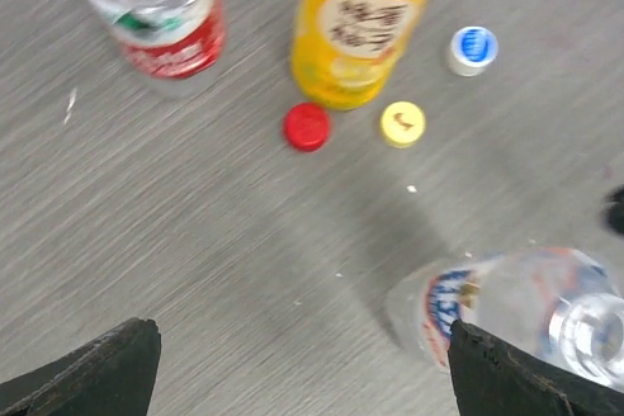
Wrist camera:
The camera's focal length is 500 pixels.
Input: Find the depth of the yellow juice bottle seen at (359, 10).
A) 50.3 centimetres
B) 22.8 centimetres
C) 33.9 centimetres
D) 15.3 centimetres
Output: B
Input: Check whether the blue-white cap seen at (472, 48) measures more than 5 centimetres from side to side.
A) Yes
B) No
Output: B
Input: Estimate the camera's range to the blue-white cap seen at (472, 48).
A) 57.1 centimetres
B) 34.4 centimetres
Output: B
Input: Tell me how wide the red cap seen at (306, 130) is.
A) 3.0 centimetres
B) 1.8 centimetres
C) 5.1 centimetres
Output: A
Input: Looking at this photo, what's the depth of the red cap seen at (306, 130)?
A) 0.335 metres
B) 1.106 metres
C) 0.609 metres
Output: A
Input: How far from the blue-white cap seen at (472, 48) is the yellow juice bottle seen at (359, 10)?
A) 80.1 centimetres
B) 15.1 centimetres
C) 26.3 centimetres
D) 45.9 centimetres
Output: B
